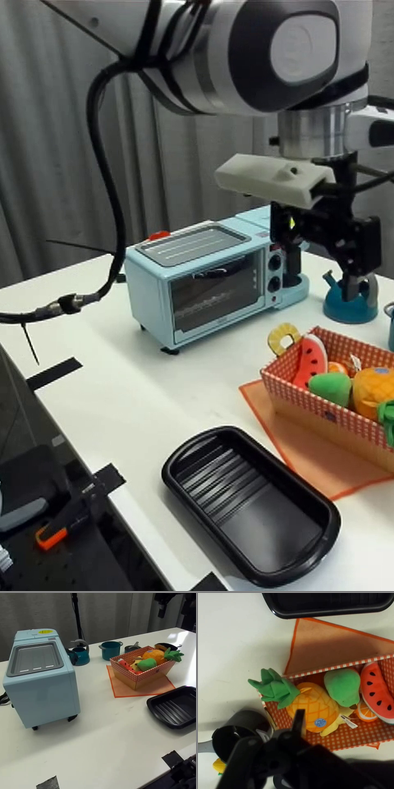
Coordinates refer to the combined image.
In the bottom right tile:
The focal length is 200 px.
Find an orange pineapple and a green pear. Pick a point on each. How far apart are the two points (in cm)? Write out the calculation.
Orange pineapple: at (315, 710), depth: about 34.5 cm
Green pear: at (342, 685), depth: about 33.7 cm
Difference across the image: about 6.2 cm
Depth difference = 34.5 - 33.7 = 0.8 cm
Straight-line distance = sqrt(difference across the image^2 + depth difference^2) = sqrt(6.2^2 + 0.8^2) = 6.3 cm
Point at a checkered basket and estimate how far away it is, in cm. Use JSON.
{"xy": [356, 735], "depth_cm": 42.4}
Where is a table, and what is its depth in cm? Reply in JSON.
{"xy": [212, 661], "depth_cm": 44.3}
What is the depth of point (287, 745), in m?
0.11
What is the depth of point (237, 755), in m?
0.10
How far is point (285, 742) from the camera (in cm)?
10.9
